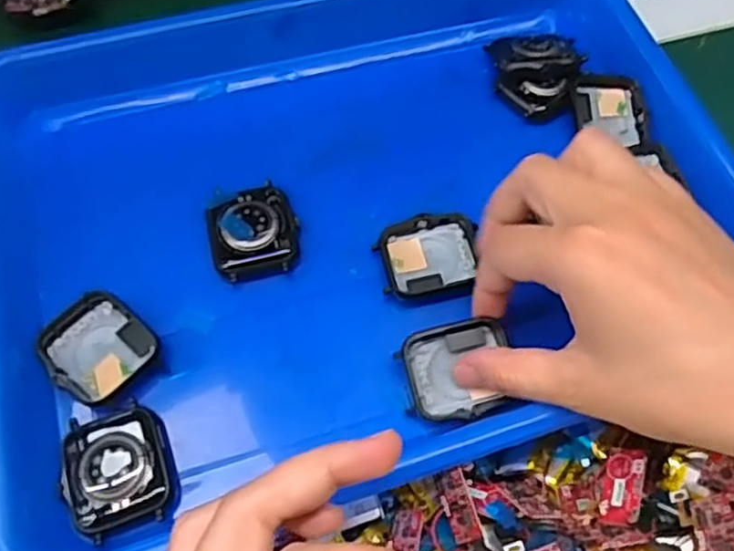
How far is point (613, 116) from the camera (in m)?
0.35
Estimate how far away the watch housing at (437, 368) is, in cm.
28.6
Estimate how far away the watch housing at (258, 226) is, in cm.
31.0
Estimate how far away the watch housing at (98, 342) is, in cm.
28.4
